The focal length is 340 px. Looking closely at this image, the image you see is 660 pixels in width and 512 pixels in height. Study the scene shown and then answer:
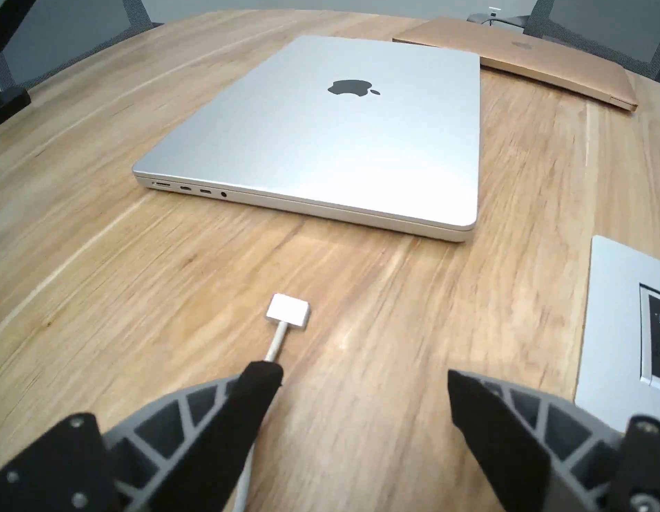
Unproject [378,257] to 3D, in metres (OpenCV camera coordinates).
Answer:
(0.026, 0.000, 0.179)

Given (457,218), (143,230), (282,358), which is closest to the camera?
(282,358)

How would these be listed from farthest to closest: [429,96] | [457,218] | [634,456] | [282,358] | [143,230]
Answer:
[429,96], [143,230], [457,218], [282,358], [634,456]

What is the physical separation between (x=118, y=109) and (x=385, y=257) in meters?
0.336

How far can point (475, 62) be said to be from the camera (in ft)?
1.111

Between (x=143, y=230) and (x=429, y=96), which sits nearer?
(x=143, y=230)

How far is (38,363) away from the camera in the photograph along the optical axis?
0.478ft

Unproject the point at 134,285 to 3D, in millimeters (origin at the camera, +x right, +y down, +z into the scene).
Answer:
(-103, 14, 175)

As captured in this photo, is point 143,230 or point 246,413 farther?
point 143,230

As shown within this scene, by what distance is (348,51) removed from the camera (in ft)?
1.186

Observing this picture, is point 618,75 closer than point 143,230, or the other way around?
point 143,230

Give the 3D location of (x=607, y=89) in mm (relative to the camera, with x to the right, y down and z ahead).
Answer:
(308, -194, 317)

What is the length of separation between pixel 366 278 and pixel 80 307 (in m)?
0.150

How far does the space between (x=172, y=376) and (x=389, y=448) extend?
94 millimetres

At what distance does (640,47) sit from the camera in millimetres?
690

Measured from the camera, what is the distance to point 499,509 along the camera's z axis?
96 millimetres

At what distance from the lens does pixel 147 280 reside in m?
0.177

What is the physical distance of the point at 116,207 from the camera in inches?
8.72

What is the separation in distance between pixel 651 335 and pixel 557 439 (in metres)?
0.122

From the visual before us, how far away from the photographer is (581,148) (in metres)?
0.252

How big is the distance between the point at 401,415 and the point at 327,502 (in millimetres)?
41

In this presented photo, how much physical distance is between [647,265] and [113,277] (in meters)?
0.306

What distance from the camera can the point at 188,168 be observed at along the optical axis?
0.713ft
